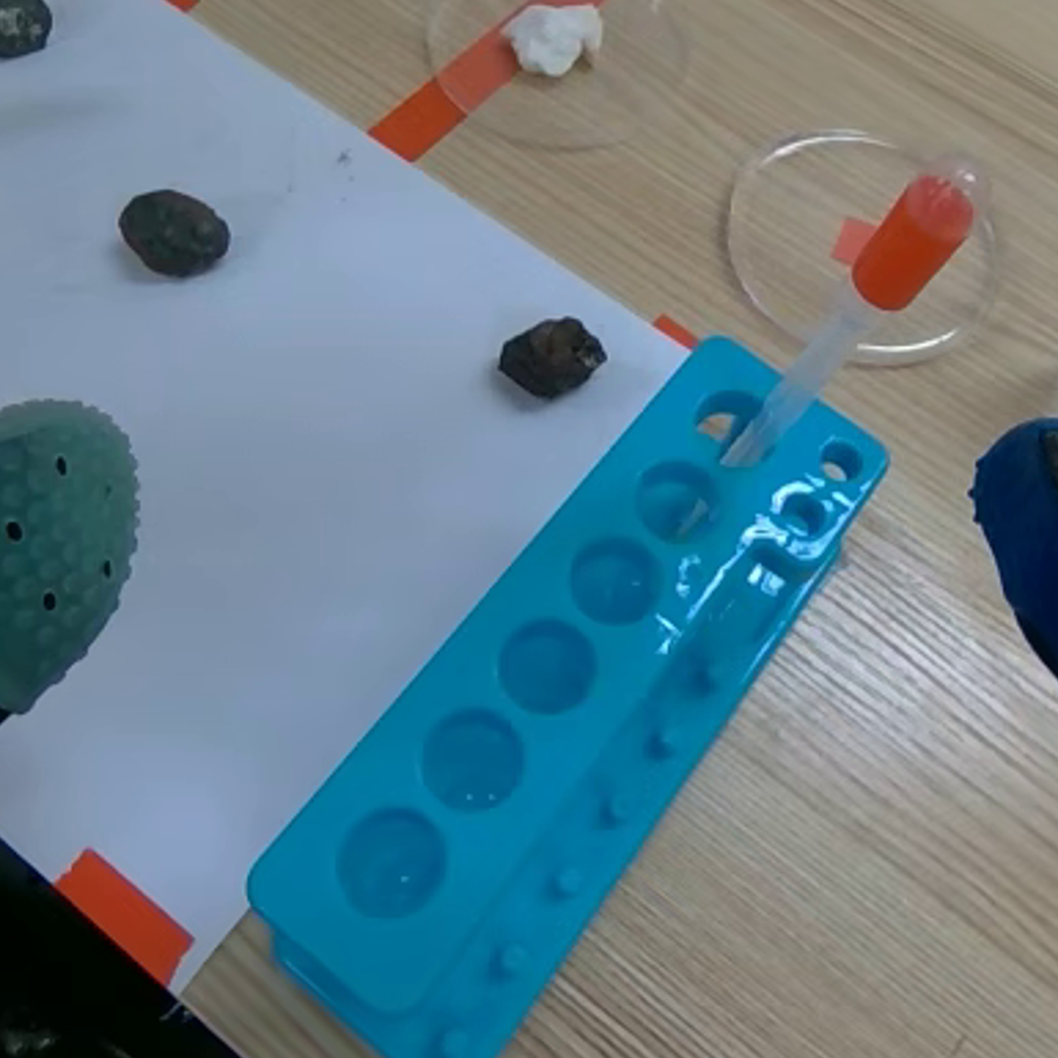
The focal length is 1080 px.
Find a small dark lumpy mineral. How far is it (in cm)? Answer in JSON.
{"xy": [177, 234], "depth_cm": 30.3}
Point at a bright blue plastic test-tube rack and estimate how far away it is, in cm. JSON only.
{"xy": [452, 861], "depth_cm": 18.7}
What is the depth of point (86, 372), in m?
0.296
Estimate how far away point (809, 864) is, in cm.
26.2
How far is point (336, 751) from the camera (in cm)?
25.9
